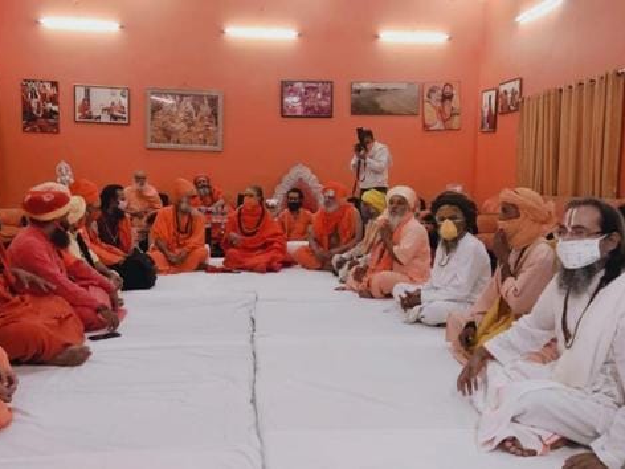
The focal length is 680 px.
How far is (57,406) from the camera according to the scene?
269 centimetres

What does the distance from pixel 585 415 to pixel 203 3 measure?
8.57 metres

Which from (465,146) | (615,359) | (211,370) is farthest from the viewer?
(465,146)

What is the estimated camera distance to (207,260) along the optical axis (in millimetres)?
6926

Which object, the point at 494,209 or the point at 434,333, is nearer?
the point at 434,333

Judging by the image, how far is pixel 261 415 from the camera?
261cm

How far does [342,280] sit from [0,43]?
6.14 metres

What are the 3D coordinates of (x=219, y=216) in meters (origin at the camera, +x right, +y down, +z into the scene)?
(-1.11, -0.21, 8.09)

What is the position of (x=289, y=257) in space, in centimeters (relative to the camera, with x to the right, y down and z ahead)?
(-24, 24, 721)

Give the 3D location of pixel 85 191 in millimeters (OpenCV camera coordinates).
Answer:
(-1957, -371, 5865)

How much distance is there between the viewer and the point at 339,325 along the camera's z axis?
4.20 meters

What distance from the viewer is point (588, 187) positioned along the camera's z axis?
22.8 feet

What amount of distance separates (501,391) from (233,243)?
16.1 ft

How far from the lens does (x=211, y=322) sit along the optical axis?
4178 millimetres

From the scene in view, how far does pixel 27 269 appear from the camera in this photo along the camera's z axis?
3619 millimetres

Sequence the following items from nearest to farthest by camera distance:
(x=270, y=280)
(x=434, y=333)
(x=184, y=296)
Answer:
(x=434, y=333) < (x=184, y=296) < (x=270, y=280)

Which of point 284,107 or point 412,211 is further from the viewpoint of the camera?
point 284,107

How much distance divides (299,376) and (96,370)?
0.97m

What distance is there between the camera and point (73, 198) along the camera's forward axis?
4.57 metres

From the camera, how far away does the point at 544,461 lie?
2227mm

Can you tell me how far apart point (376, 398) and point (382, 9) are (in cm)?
798

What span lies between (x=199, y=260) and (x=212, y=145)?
326 centimetres

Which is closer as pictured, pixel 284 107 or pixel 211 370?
pixel 211 370
